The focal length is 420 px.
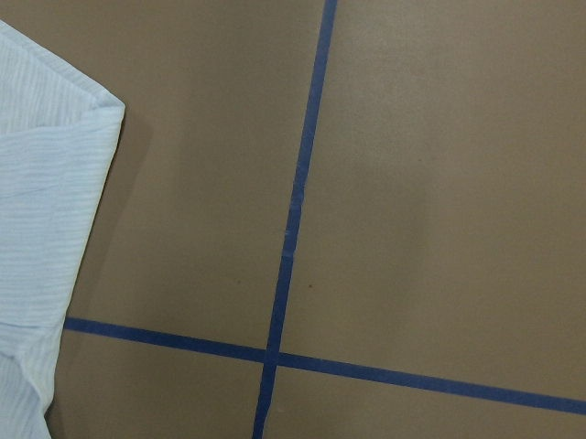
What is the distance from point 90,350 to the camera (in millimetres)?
322

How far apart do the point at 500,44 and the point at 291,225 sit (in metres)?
0.223

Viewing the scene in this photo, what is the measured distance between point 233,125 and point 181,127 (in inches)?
1.63

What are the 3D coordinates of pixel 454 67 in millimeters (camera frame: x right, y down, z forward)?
(129, -121, 339)

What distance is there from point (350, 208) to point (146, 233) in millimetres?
161

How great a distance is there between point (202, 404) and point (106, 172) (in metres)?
0.192

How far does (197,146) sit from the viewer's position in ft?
1.110

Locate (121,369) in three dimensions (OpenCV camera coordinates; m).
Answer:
(-0.131, 0.115, 0.320)

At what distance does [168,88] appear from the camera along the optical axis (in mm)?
345

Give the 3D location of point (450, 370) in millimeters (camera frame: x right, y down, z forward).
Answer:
(116, 113, 313)

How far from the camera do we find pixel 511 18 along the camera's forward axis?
0.342m

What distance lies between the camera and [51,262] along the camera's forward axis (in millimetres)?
315

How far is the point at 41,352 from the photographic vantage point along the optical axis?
1.026 ft

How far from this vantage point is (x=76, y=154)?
0.321 metres

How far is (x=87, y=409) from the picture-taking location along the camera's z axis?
0.317 m

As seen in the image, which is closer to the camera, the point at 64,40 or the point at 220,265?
the point at 220,265

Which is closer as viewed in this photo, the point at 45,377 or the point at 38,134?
the point at 45,377

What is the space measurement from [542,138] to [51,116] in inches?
15.40

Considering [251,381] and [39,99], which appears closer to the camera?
[251,381]

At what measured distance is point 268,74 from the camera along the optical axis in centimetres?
34.4

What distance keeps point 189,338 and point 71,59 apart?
0.248 metres
